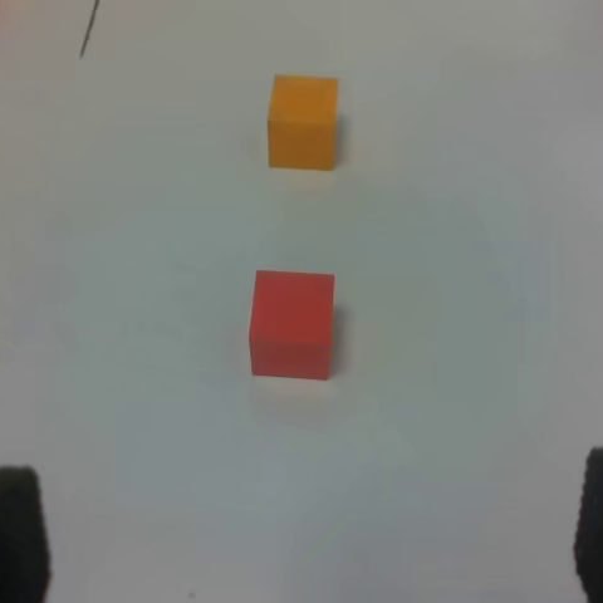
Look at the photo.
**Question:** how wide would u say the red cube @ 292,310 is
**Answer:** around 0.039 metres

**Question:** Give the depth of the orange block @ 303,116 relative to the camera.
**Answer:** around 0.452 metres

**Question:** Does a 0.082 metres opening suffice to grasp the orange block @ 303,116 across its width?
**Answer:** yes

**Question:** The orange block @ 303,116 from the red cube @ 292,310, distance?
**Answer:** around 0.140 metres

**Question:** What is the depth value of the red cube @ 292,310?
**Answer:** around 0.371 metres

